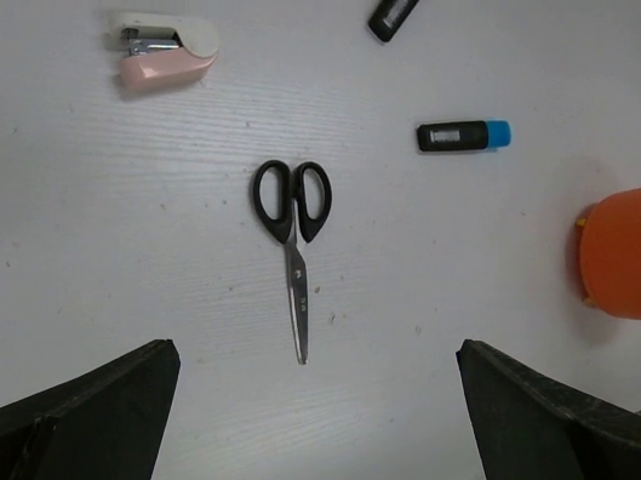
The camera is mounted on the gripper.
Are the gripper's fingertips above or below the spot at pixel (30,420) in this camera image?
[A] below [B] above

B

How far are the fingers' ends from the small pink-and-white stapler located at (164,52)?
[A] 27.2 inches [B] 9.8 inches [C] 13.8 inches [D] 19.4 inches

B

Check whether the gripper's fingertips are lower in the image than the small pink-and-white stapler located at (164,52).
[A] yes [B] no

A

